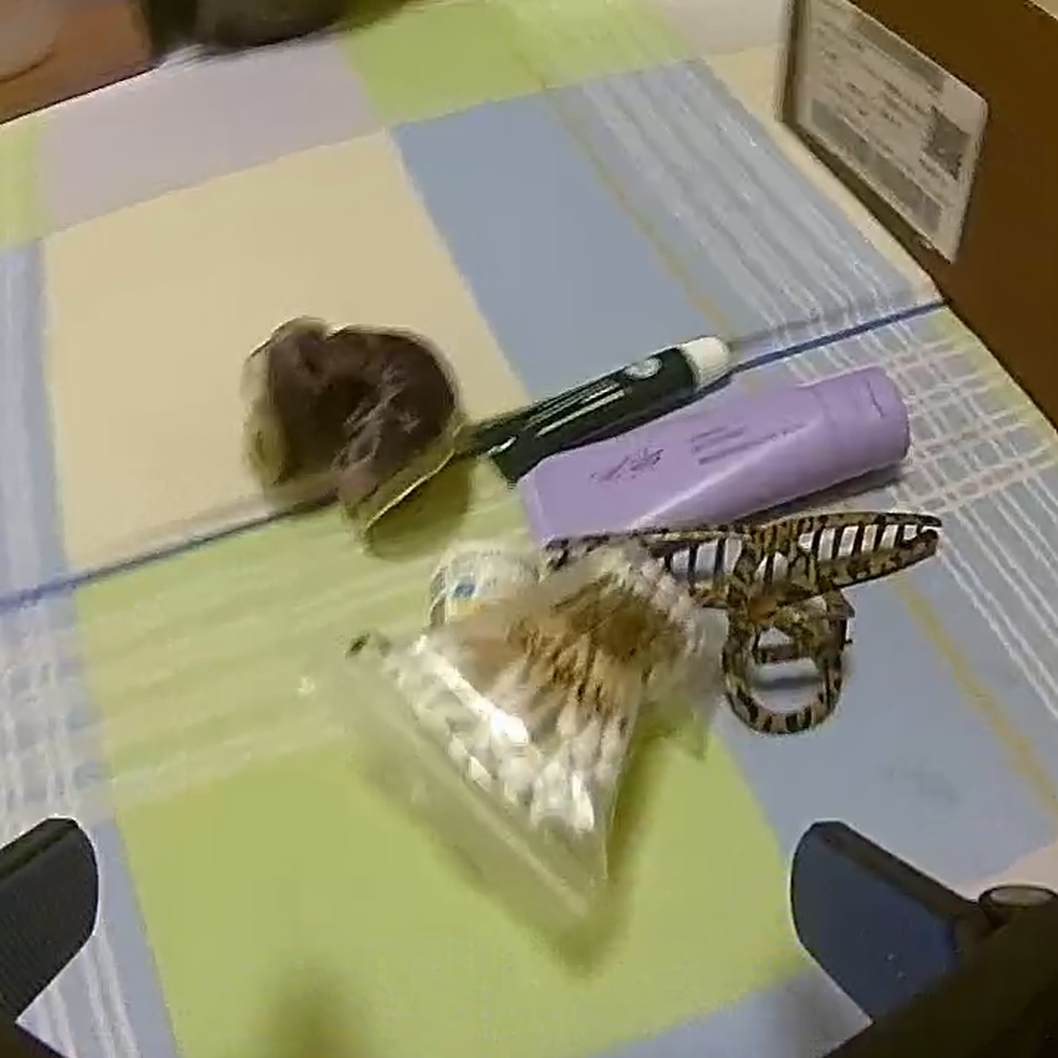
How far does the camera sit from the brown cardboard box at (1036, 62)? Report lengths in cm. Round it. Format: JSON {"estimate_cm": 26}
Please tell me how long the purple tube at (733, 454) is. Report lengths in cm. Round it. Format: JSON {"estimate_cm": 11}
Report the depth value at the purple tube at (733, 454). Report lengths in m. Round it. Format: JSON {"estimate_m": 0.29}
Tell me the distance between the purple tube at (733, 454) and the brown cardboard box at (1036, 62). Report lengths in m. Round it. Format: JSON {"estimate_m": 0.15}
